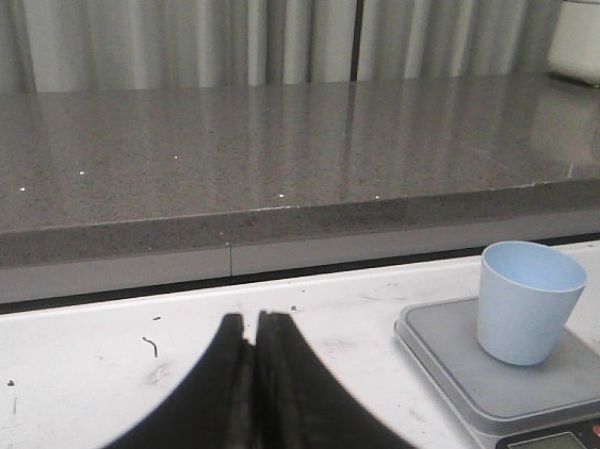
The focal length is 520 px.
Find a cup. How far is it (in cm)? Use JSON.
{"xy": [516, 332], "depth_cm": 41.5}
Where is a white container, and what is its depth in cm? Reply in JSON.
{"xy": [574, 47], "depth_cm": 113.9}
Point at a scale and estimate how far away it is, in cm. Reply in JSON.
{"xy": [532, 417], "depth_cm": 38.9}
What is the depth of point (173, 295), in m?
0.593
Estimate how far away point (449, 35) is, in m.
1.233
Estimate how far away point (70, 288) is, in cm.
57.4
